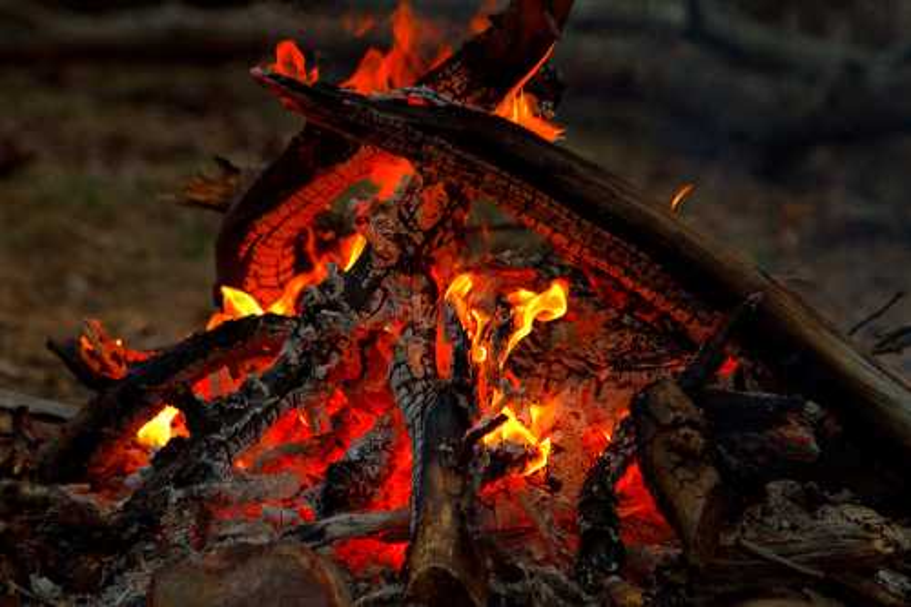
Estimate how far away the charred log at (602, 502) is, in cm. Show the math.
Endpoints: (617, 425), (601, 582)
Real size ≈ 34.4 cm
Apparent size = √((617 − 601)² + (582 − 425)²) = 158 px
Focal length ≈ 930 px
Distance from the camera = focal length × real size / apparent size = 930 × 34.4 / 158 = 202.5 cm
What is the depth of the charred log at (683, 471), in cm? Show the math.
Endpoints: (656, 381), (705, 564)
Real size ≈ 39.5 cm
Apparent size = √((705 − 656)² + (564 − 381)²) = 189 px
Distance from the camera = focal length × real size / apparent size = 930 × 39.5 / 189 = 194.4 cm
